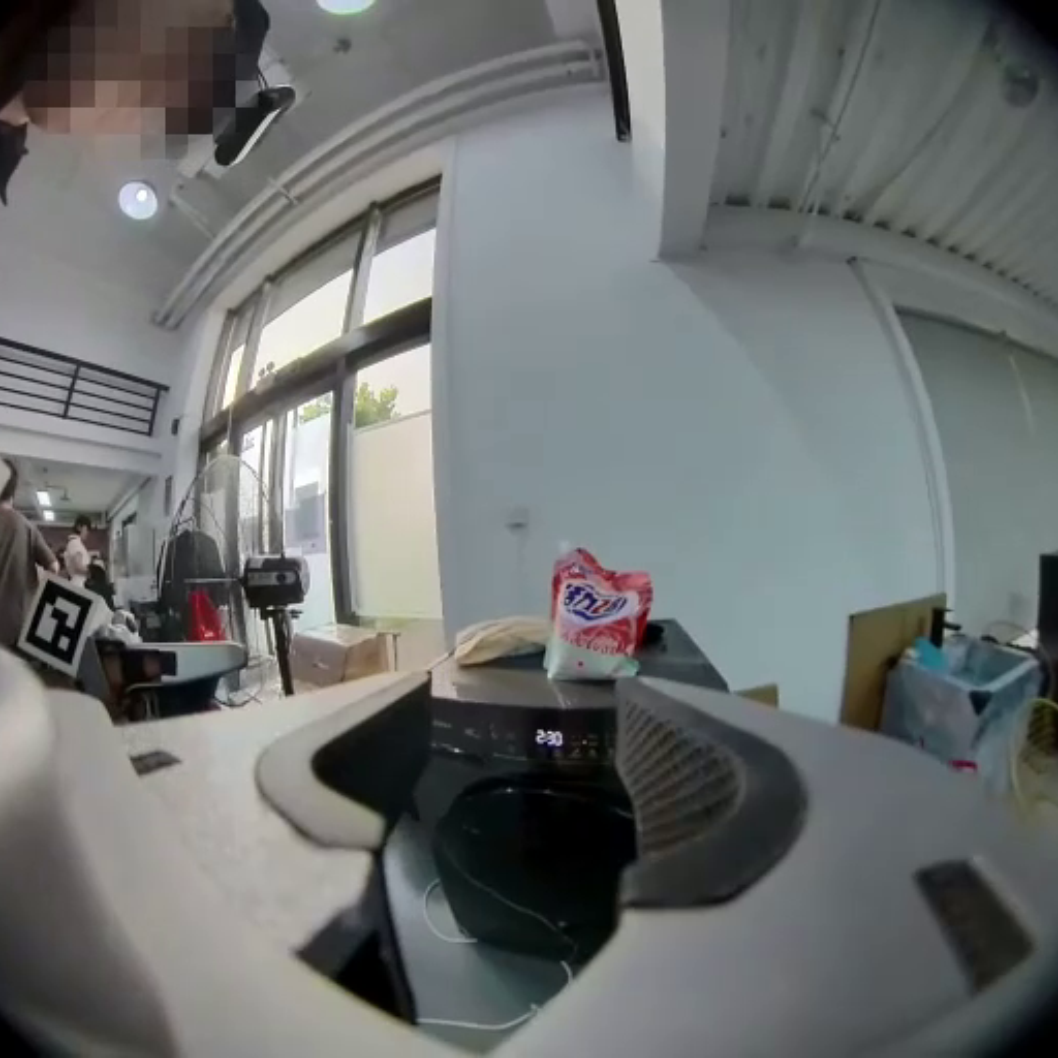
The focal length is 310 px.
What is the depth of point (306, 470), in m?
2.111
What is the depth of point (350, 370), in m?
2.043
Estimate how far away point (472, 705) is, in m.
0.501
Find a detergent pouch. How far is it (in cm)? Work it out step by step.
Pixel: (600, 608)
Opposite edges: (551, 612), (646, 622)
Span in pixels = sqrt((646 - 551)^2 + (622 - 612)^2) = 96 px
True span: about 18.6 cm
Depth = focal length * true span / span in pixels = 310 * 18.6 / 96 = 60.1 cm
